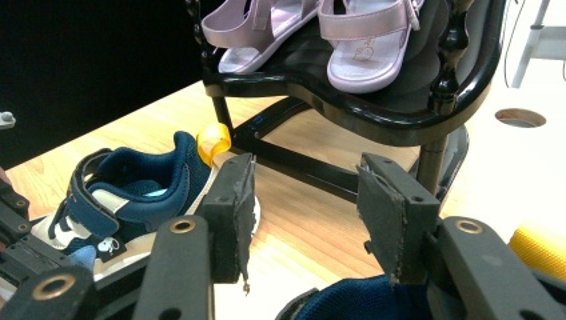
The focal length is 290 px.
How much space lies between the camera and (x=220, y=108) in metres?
0.36

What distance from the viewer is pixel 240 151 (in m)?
0.36

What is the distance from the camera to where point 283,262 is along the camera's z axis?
9.34 inches

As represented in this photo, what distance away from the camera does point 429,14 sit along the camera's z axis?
0.24 metres

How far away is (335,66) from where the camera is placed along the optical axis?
0.721 ft

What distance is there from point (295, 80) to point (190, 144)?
0.352ft

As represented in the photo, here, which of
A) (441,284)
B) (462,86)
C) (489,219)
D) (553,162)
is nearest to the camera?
(441,284)

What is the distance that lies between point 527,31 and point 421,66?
158.1cm

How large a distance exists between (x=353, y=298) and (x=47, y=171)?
467 mm

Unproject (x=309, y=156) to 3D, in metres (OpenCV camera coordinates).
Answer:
(0.030, -0.003, 0.327)

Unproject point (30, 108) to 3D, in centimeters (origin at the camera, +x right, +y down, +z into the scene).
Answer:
(-76.3, -15.3, 87.1)

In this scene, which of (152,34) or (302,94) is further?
(152,34)

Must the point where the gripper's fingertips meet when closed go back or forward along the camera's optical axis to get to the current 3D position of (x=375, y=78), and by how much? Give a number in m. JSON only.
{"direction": "forward", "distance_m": 0.087}

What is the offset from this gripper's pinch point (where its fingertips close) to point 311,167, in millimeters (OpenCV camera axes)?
(23, 2, 200)

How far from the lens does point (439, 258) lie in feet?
0.23

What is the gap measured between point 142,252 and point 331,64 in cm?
20.5

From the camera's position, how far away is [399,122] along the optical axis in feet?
0.63

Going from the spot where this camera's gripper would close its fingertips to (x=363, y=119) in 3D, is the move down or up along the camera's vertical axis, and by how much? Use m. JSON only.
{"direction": "up", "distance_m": 0.034}

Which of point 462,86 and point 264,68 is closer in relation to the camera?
point 462,86

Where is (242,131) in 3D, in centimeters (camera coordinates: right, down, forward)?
(-5.4, -3.8, 39.4)

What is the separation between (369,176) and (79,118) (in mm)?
1123

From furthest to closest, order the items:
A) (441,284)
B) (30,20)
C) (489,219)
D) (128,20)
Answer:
(128,20)
(30,20)
(489,219)
(441,284)

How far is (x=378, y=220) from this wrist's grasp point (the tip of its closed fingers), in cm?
3.3

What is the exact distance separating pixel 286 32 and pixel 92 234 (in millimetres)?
246

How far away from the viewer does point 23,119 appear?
87.3 cm

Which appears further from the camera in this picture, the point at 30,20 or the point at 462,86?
the point at 30,20

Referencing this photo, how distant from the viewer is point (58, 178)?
39.3 centimetres
